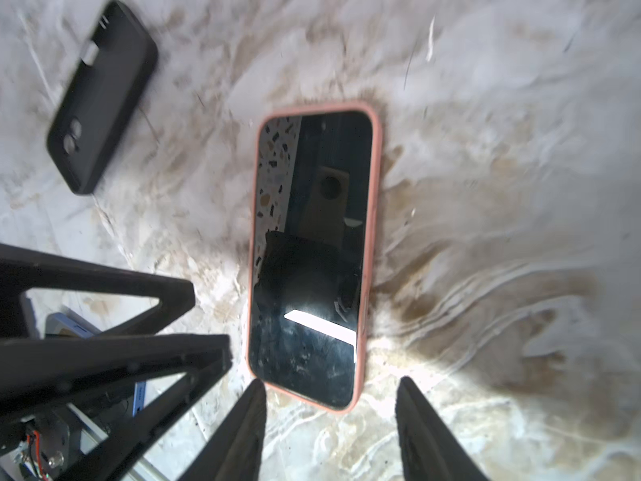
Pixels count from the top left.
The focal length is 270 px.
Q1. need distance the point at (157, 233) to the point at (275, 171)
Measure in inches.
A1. 4.9 inches

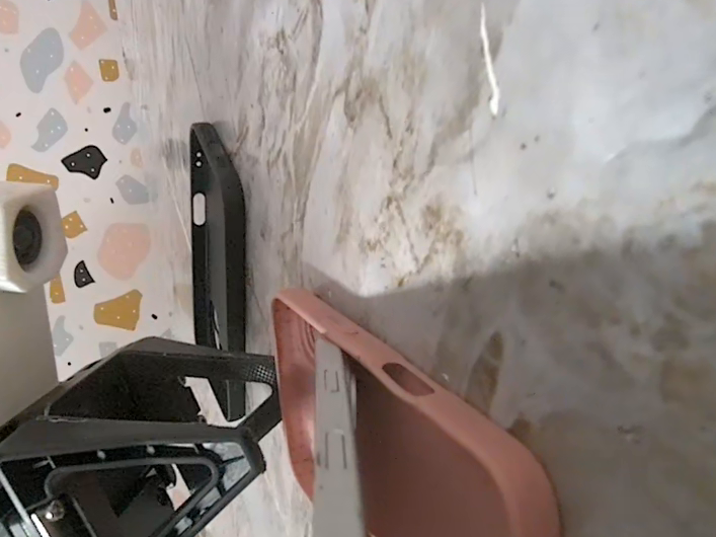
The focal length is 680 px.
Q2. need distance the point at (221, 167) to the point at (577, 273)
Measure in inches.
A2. 9.5 inches

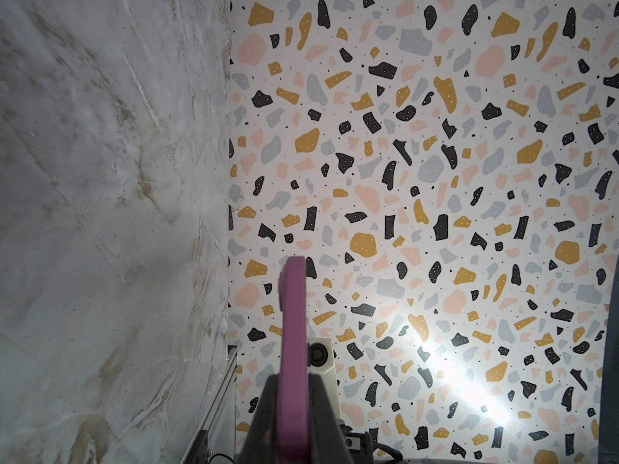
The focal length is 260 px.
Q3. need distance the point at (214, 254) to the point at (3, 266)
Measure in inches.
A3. 12.3 inches

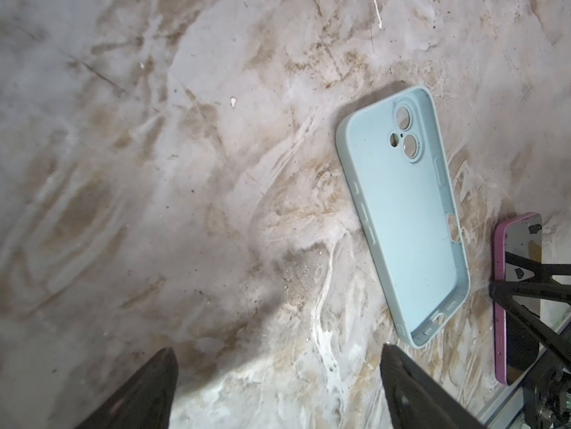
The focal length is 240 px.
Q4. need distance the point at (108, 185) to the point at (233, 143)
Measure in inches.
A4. 2.1 inches

